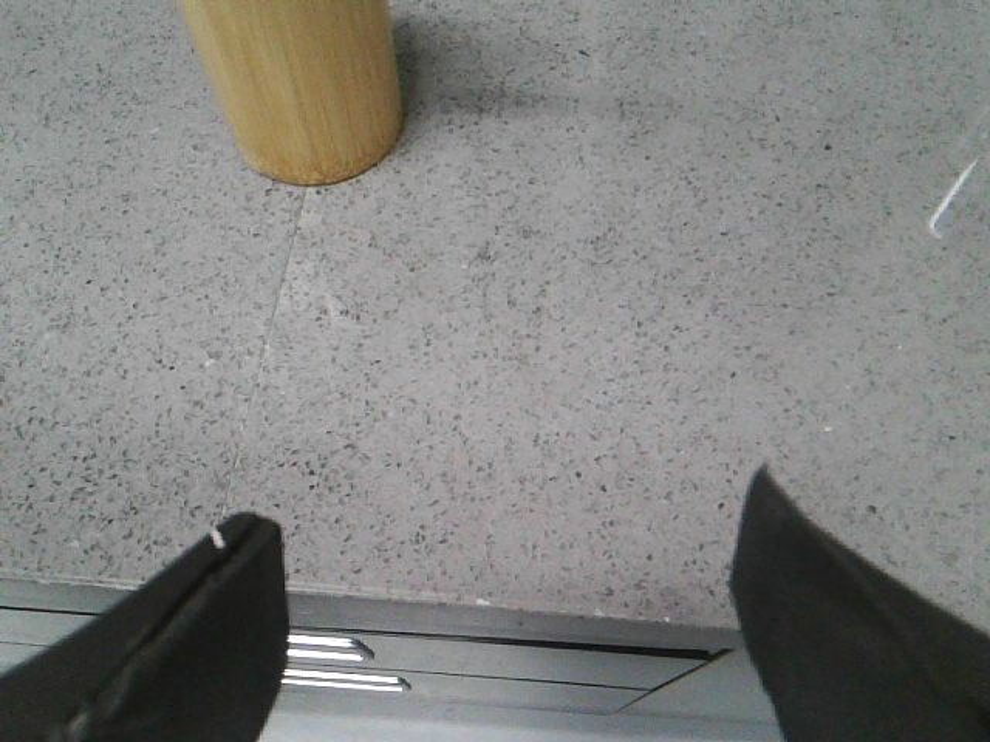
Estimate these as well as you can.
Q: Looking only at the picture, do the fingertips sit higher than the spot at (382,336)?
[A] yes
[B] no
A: [B]
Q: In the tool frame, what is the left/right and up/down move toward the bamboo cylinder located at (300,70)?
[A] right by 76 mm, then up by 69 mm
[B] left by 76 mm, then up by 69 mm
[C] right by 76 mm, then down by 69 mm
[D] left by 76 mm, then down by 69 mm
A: [B]
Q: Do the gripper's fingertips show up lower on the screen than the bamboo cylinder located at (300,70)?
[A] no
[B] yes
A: [B]
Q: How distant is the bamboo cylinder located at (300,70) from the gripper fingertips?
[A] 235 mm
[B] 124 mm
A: [A]
